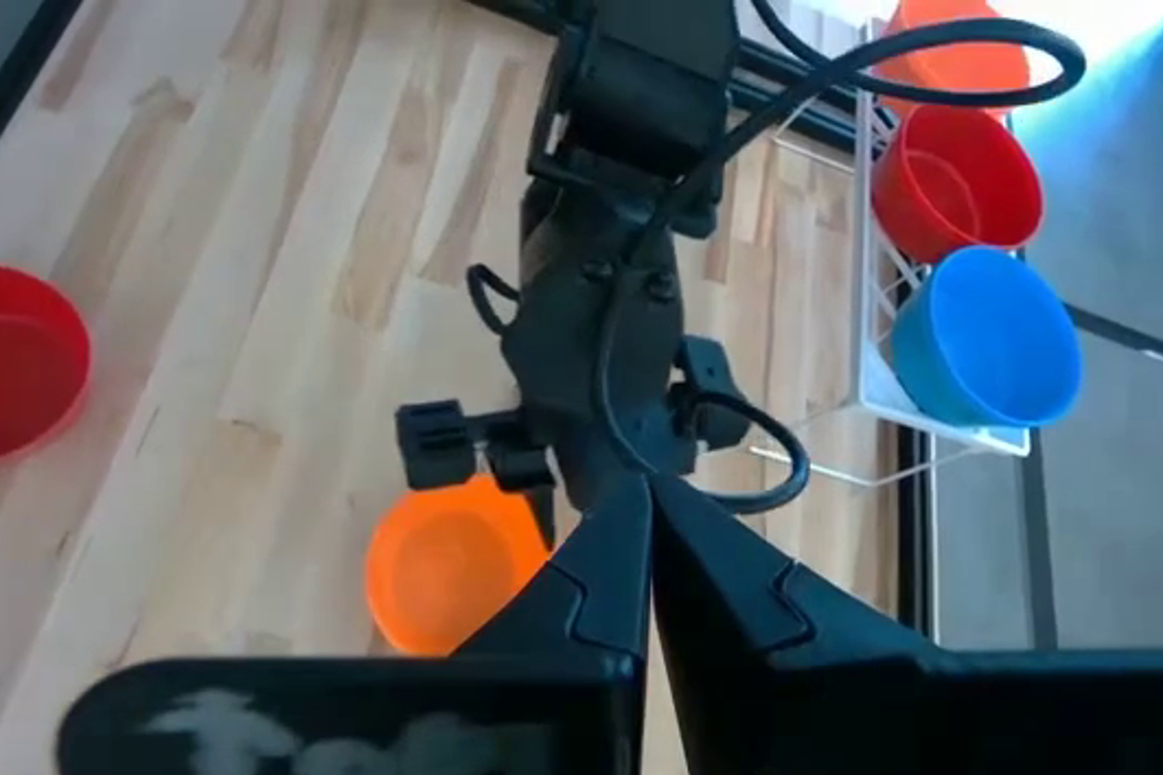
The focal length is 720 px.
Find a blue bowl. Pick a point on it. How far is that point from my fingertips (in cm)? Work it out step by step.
Where the fingertips would meet: at (666, 512), depth ≈ 10.9 cm
Blue bowl: at (986, 353), depth ≈ 48.8 cm
Ahead = object depth - fingertip depth = 48.8 - 10.9 = 37.9 cm
Right of the fingertips ≈ 25.7 cm
Down from the fingertips ≈ -4.4 cm
Straight-line distance = sqrt(ahead^2 + right^2 + down^2) = sqrt(37.9^2 + 25.7^2 + (-4.4)^2) = 46.0 cm
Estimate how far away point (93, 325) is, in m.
0.455
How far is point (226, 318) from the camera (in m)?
0.484
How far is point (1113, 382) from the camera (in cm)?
210.0
